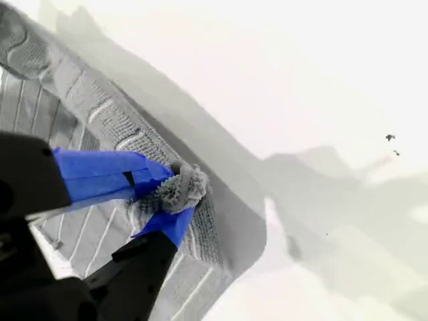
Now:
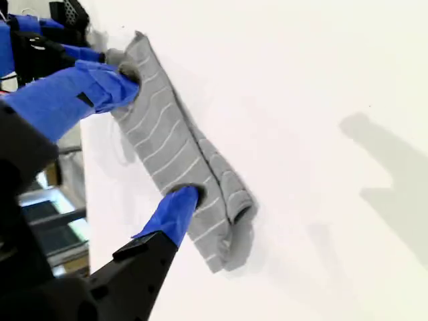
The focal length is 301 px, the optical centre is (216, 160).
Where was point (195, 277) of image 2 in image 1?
out of view
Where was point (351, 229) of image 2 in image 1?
out of view
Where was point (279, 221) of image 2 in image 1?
out of view
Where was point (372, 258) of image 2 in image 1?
out of view
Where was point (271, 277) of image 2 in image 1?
out of view
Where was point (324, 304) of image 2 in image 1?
out of view
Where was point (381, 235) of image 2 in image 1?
out of view
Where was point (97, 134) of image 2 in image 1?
out of view
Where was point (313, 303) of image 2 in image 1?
out of view
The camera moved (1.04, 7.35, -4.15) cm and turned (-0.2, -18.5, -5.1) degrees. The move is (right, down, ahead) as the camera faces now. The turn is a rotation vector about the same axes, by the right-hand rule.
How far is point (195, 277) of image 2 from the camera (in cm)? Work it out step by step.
Match in image 1: out of view, so can't triangulate
Estimated depth ≈ 33.3 cm
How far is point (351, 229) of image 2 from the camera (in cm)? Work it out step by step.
Match in image 1: out of view, so can't triangulate
Estimated depth ≈ 19.4 cm
